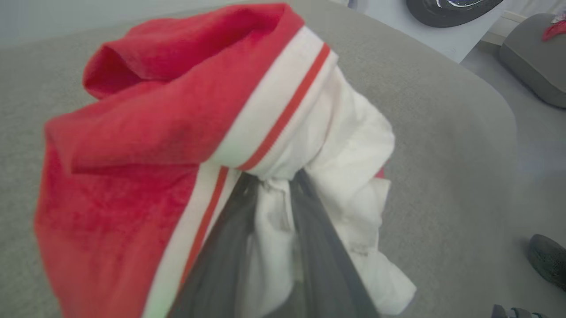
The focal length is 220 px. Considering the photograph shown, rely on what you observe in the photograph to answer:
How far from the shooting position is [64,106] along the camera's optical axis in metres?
0.157

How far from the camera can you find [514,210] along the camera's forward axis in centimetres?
19.7

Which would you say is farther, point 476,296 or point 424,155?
point 424,155

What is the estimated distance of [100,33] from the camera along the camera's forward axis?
0.237 m

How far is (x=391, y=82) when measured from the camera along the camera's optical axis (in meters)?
0.274

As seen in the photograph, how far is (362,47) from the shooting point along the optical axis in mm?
322

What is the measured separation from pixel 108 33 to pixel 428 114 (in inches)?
15.13

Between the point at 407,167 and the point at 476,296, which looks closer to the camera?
the point at 476,296

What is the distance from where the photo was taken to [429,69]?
0.329 meters

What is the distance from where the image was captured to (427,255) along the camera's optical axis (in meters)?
0.147

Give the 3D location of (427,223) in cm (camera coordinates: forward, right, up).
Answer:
(16.2, 11.3, -5.5)

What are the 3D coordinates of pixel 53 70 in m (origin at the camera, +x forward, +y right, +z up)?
(0.183, -0.205, 0.074)

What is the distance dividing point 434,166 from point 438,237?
0.236ft

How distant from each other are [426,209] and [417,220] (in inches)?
0.66

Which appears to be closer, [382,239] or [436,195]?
[382,239]

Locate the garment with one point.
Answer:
(132, 132)

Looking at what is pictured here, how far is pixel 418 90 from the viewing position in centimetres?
27.8
